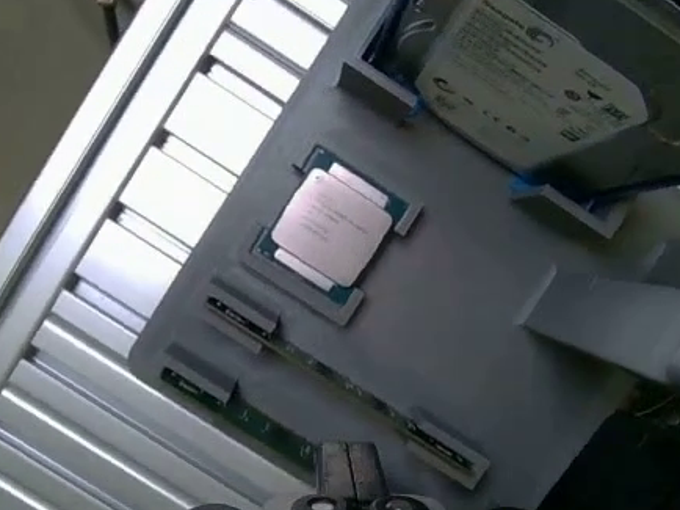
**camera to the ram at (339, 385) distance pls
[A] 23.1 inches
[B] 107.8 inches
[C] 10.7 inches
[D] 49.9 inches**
[C]

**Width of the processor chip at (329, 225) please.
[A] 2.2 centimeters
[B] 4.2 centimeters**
[B]

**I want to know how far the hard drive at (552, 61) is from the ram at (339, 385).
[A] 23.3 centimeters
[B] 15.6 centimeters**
[B]

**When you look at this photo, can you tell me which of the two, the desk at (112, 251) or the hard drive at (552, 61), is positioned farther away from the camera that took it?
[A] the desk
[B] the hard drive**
[A]

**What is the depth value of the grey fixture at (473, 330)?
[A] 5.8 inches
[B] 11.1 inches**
[B]

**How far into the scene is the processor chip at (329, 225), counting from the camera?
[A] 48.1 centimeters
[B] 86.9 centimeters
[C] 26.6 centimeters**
[C]

